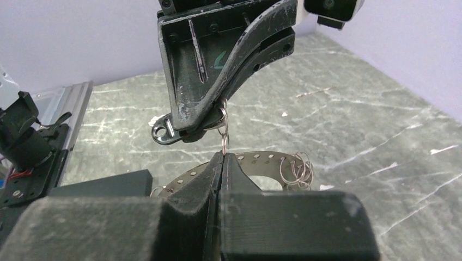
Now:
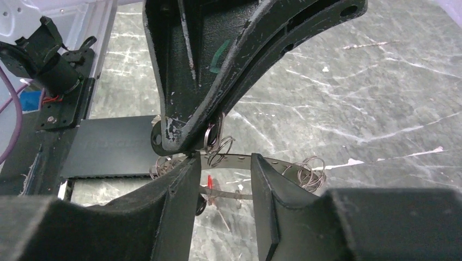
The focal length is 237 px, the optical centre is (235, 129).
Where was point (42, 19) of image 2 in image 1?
[20, 92]
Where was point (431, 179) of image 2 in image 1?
[395, 191]
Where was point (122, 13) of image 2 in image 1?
[97, 92]
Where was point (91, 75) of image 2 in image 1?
[64, 147]
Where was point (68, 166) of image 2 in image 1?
hidden
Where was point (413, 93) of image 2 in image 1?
[361, 123]
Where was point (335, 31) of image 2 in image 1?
[287, 84]
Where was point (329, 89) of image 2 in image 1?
[291, 130]
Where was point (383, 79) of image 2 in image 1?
[334, 115]
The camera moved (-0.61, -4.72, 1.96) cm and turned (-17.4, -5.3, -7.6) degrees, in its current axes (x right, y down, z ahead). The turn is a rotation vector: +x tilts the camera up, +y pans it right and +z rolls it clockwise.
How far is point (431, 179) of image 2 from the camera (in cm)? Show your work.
Same point in image 1: (395, 191)
Lens distortion: small
Without the rotation = (395, 191) rotated by (17.4, 5.3, 7.6) degrees = (415, 142)
Disparity in y = 142 - 179 = -37 px
Pixels from centre = 142 - 129 = 13 px
Depth = (focal length × move down - pixels from centre × move ahead) / disparity = (237 × (-4.72) - 13 × 1.96) / (-37) = (-1118.64 - 25.48) / (-37) = -1144.12 / (-37) = 30.9 cm
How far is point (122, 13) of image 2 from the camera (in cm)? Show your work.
Same point in image 1: (97, 92)
Lens distortion: small
Without the rotation = (97, 92) rotated by (17.4, 5.3, 7.6) degrees = (123, -2)
Disparity in y = -2 - 13 = -15 px
Pixels from centre = -2 - 129 = -131 px
Depth = (focal length × move down - pixels from centre × move ahead) / disparity = (237 × (-4.72) - (-131) × 1.96) / (-15) = (-1118.64 - (-256.76)) / (-15) = -861.88 / (-15) = 57.5 cm
